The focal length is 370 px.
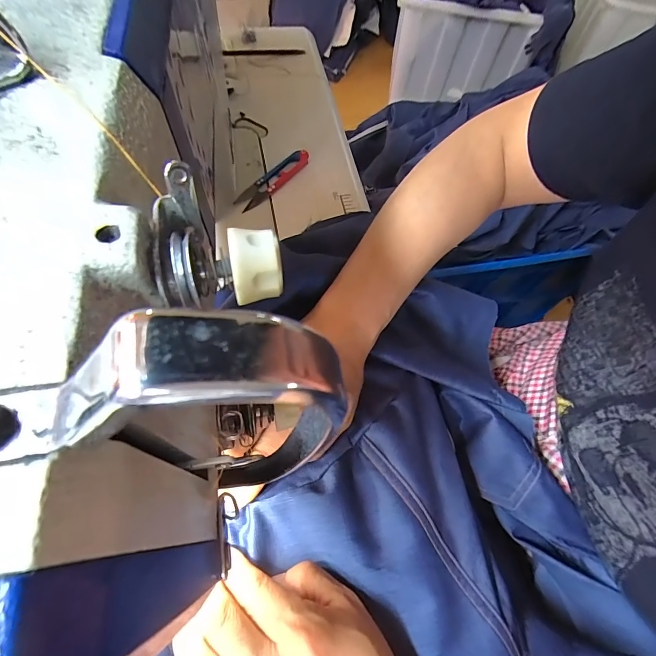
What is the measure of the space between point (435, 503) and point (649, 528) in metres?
0.119

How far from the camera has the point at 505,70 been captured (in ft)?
4.696

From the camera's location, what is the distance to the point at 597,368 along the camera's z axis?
272 millimetres

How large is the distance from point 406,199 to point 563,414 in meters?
0.203

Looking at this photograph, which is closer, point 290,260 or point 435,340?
point 290,260

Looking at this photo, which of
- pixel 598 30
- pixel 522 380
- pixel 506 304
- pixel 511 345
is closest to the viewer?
pixel 522 380

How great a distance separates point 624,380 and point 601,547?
114mm

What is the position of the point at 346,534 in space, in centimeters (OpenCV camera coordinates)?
(1.2, 13.1, 22.9)

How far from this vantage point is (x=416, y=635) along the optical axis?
21.7cm

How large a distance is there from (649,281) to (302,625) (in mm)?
288

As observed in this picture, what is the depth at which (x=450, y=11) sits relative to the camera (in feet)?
4.888

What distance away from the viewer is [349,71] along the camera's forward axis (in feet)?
7.184

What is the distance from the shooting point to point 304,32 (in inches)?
22.77

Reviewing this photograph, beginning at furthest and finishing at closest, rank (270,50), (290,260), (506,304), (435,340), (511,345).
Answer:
(506,304) → (270,50) → (511,345) → (435,340) → (290,260)

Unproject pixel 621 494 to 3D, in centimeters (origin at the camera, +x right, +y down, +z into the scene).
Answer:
(18.2, 10.4, 23.4)

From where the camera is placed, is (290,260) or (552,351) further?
(552,351)

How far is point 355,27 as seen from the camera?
2.157m

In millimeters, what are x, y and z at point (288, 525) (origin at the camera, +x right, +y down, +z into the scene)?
(-26, 131, 237)

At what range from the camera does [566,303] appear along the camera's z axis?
1104 mm

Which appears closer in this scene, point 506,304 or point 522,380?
point 522,380

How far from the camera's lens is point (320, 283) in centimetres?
30.4

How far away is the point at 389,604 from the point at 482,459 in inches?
5.43

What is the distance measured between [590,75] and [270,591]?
38.2cm
